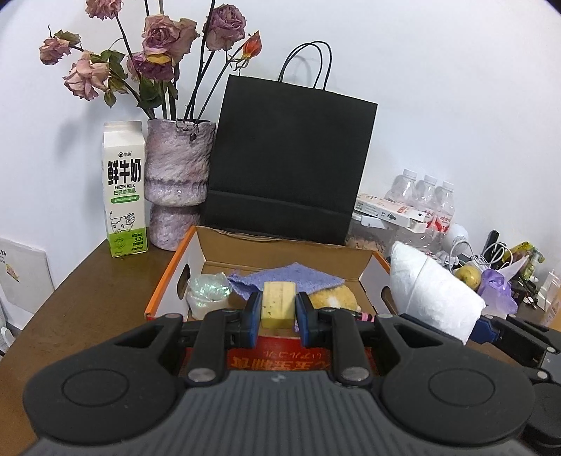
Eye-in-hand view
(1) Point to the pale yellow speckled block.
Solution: column 277, row 303
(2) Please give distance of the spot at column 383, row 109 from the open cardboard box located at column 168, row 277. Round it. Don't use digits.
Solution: Fifty-one centimetres
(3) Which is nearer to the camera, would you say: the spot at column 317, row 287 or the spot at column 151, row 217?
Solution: The spot at column 317, row 287
